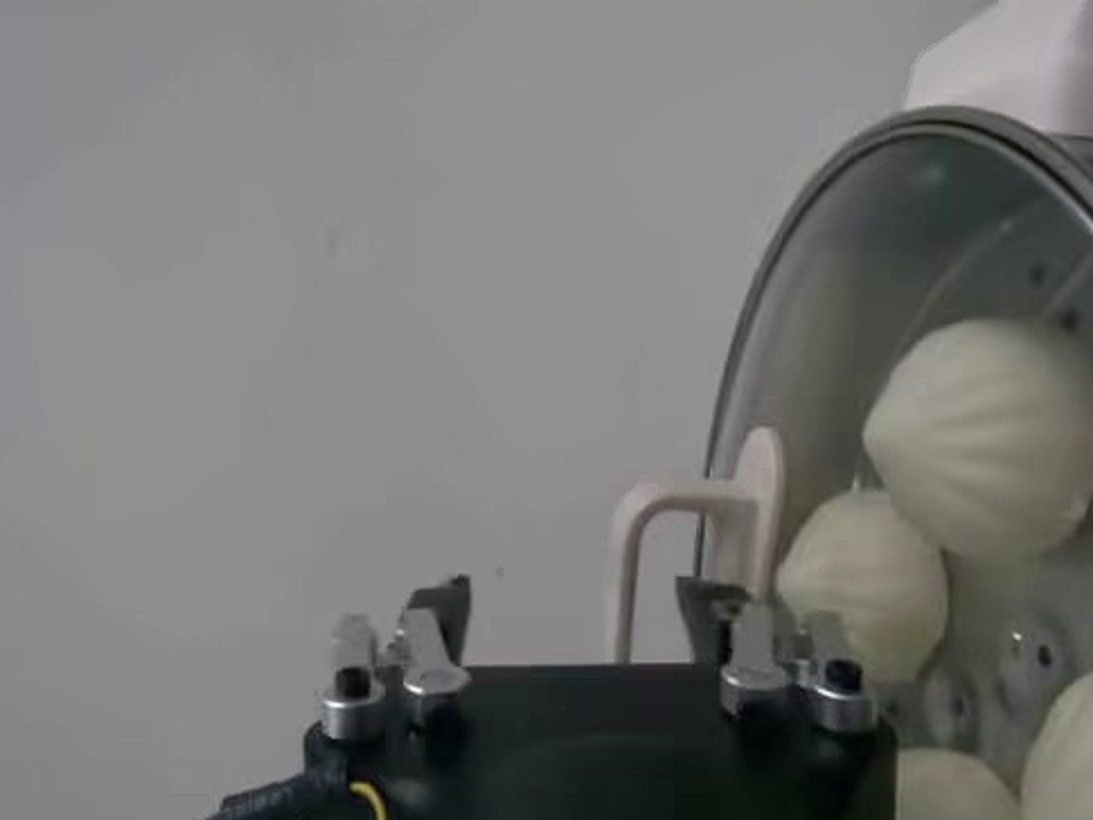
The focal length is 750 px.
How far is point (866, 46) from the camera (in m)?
0.515
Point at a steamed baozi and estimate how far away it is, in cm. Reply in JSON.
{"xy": [988, 426], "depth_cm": 20.1}
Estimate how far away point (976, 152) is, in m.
0.191
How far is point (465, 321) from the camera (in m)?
0.514
